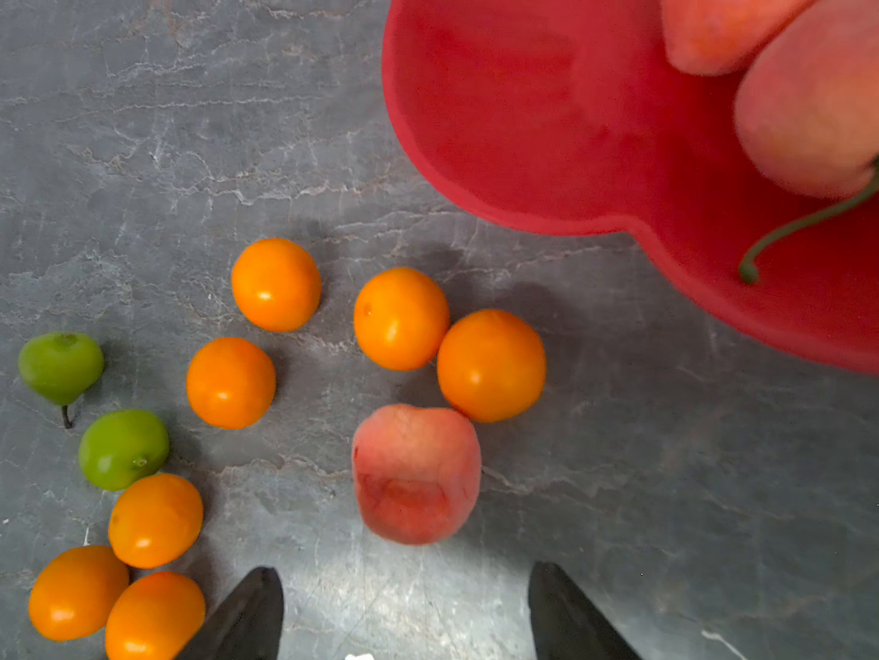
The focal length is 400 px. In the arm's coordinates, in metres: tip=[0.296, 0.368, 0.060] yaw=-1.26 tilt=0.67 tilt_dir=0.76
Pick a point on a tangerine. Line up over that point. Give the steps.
Tangerine: pixel (490, 367)
Where the gripper would land: (452, 530)
Error right in the picture ~ 0.018 m
Error up in the picture ~ 0.050 m
Picture right, in the arm's axes = (cos(yaw), sin(yaw)) = (cos(-1.26), sin(-1.26)) = (0.306, -0.952)
Picture up, in the arm's axes = (-sin(yaw), cos(yaw)) = (0.952, 0.306)
Move = error right * picture right + error up * picture up = 0.018 * (0.306, -0.952) + 0.050 * (0.952, 0.306) = (0.053, -0.002) m
Target = tip + move = (0.296, 0.368) + (0.053, -0.002) = (0.349, 0.366) m
Length of the move = sqrt(0.053**2 + (-0.002)**2) = 0.053 m
Lined up before the move (within 0.02 m)? 0.053 >= 0.02, so no
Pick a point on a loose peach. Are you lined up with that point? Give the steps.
Loose peach: pixel (416, 475)
Where the gripper would land: (452, 530)
Error right in the picture ~ -0.001 m
Error up in the picture ~ 0.022 m
Picture right, in the arm's axes = (cos(yaw), sin(yaw)) = (cos(-1.26), sin(-1.26)) = (0.306, -0.952)
Picture up, in the arm's axes = (-sin(yaw), cos(yaw)) = (0.952, 0.306)
Move = error right * picture right + error up * picture up = -0.001 * (0.306, -0.952) + 0.022 * (0.952, 0.306) = (0.021, 0.008) m
Target = tip + move = (0.296, 0.368) + (0.021, 0.008) = (0.317, 0.376) m
Length of the move = sqrt(0.021**2 + 0.008**2) = 0.022 m
Lined up (within 0.02 m)? 0.022 >= 0.02, so no
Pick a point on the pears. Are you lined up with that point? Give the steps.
Pears: pixel (122, 449)
Where the gripper would land: (452, 530)
Error right in the picture ~ -0.126 m
Error up in the picture ~ 0.024 m
Picture right, in the arm's axes = (cos(yaw), sin(yaw)) = (cos(-1.26), sin(-1.26)) = (0.306, -0.952)
Picture up, in the arm's axes = (-sin(yaw), cos(yaw)) = (0.952, 0.306)
Move = error right * picture right + error up * picture up = -0.126 * (0.306, -0.952) + 0.024 * (0.952, 0.306) = (-0.016, 0.127) m
Target = tip + move = (0.296, 0.368) + (-0.016, 0.127) = (0.280, 0.495) m
Length of the move = sqrt((-0.016)**2 + 0.127**2) = 0.128 m
Lined up (within 0.02 m)? 0.128 >= 0.02, so no
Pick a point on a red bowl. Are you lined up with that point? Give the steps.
Red bowl: pixel (556, 125)
Where the gripper would land: (452, 530)
Error right in the picture ~ 0.040 m
Error up in the picture ~ 0.125 m
Picture right, in the arm's axes = (cos(yaw), sin(yaw)) = (cos(-1.26), sin(-1.26)) = (0.306, -0.952)
Picture up, in the arm's axes = (-sin(yaw), cos(yaw)) = (0.952, 0.306)
Move = error right * picture right + error up * picture up = 0.040 * (0.306, -0.952) + 0.125 * (0.952, 0.306) = (0.131, 0.000) m
Target = tip + move = (0.296, 0.368) + (0.131, 0.000) = (0.427, 0.368) m
Length of the move = sqrt(0.131**2 + 0.000**2) = 0.131 m
Lined up (within 0.02 m)? 0.131 >= 0.02, so no
